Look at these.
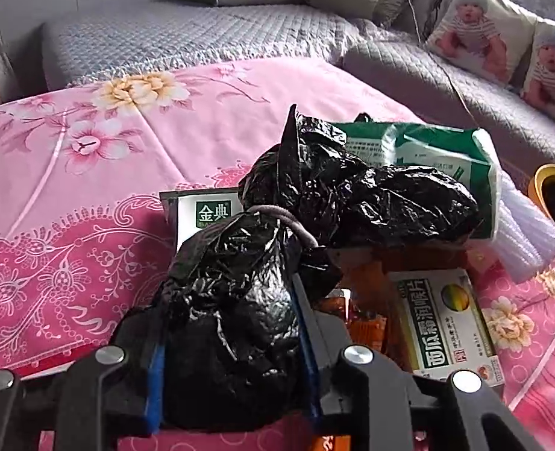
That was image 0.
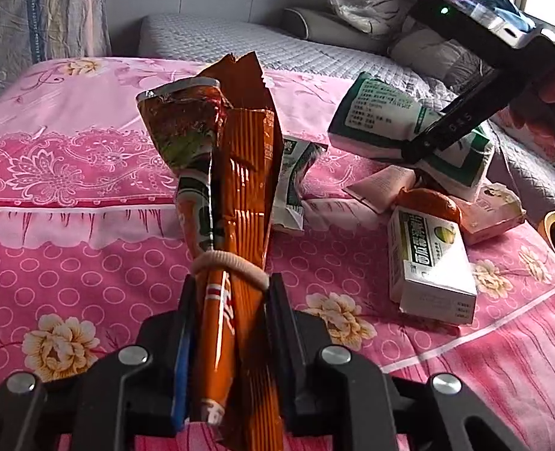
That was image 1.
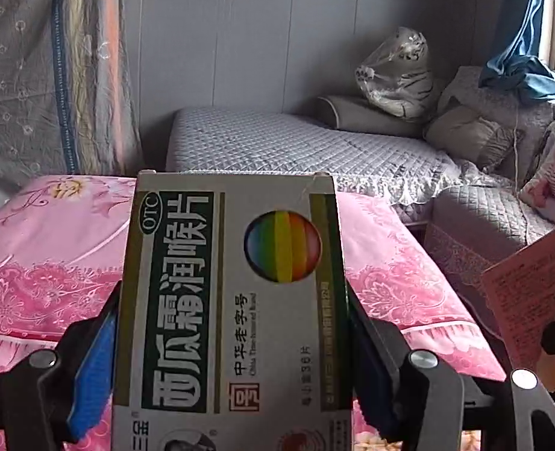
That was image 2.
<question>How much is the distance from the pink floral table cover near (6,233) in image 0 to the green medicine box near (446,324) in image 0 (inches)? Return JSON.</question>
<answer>{"estimate_in": 13.6}</answer>
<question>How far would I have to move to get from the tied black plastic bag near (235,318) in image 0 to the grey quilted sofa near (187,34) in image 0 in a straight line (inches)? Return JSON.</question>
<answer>{"estimate_in": 47.7}</answer>
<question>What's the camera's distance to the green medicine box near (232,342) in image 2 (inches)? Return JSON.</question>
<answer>{"estimate_in": 3.8}</answer>
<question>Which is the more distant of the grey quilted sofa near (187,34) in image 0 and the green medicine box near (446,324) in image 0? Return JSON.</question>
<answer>{"estimate": "grey quilted sofa"}</answer>
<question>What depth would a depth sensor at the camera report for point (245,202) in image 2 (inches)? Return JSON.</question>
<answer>{"estimate_in": 4.5}</answer>
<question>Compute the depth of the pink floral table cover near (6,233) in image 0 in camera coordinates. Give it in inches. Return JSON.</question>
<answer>{"estimate_in": 10.0}</answer>
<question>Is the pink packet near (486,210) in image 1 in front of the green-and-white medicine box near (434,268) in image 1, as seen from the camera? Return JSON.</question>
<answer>{"estimate": false}</answer>
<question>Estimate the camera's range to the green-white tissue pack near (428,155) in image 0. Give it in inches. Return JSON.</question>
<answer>{"estimate_in": 9.6}</answer>
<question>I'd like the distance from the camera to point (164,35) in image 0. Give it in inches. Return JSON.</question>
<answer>{"estimate_in": 41.8}</answer>
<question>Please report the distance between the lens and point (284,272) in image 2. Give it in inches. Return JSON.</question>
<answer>{"estimate_in": 4.2}</answer>
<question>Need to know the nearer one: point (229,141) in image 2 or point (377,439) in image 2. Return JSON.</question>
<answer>{"estimate": "point (377,439) in image 2"}</answer>
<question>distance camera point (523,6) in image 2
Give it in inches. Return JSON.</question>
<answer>{"estimate_in": 53.6}</answer>
